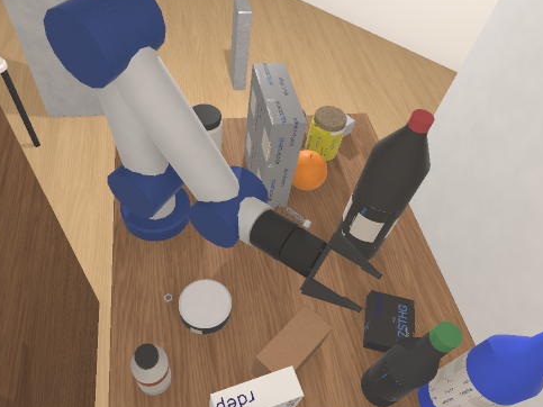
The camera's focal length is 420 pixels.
Relative to the camera, the jar at x=326, y=132 sits at a depth of 0.864 metres.
The photo places the bottle at x=504, y=369 at a depth of 0.473 metres.
Seen from the camera, the box at x=258, y=399 lies at a depth of 0.446 metres.
Measured from the camera, the closer of the spot at pixel x=532, y=342 and the spot at pixel x=445, y=161 is the spot at pixel x=532, y=342.
The 3D distance between the spot at pixel x=397, y=101 and the spot at pixel x=514, y=57 comes to 1.826 metres.
Of the spot at pixel x=284, y=235 and the spot at pixel x=106, y=148, the more remote from the camera is the spot at pixel x=106, y=148.
